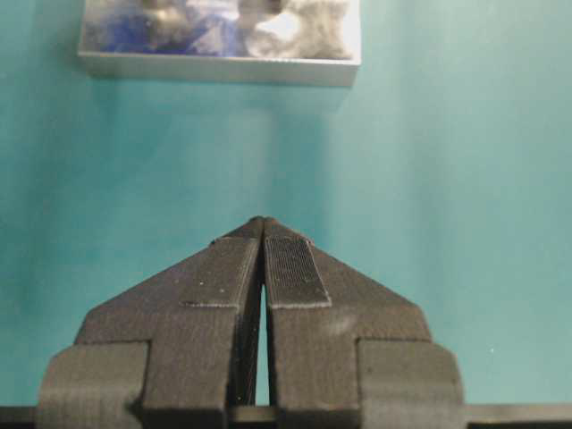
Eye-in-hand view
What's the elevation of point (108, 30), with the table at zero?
roughly 2.1cm

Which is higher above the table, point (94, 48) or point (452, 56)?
point (94, 48)

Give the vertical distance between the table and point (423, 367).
roughly 21.6cm

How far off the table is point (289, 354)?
roughly 21.4cm

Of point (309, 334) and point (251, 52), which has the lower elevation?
point (251, 52)

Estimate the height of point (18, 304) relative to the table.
roughly 0.0cm

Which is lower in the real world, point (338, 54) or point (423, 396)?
point (338, 54)

